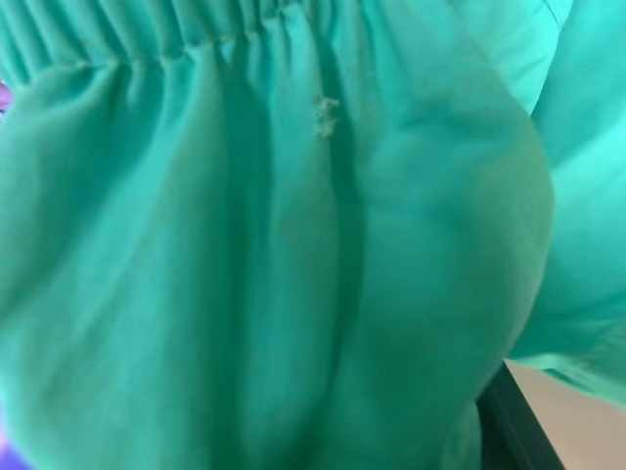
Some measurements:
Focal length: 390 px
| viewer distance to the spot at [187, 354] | 58 mm |
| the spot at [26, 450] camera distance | 56 mm |
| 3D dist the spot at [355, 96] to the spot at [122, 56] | 43 mm |
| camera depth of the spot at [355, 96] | 66 mm |
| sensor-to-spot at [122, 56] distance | 69 mm |
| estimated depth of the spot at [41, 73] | 69 mm |
